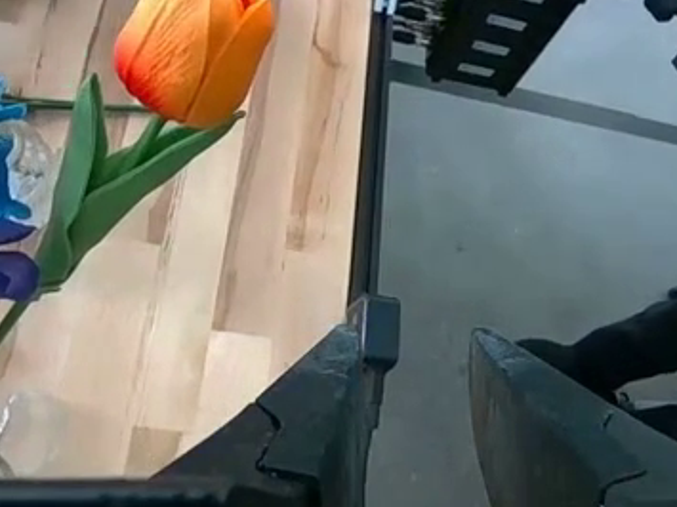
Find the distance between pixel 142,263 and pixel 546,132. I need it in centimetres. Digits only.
158.7
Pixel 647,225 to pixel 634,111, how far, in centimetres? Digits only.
41.0
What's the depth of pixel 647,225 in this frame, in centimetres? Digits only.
174.3
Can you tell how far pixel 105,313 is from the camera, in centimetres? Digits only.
42.8
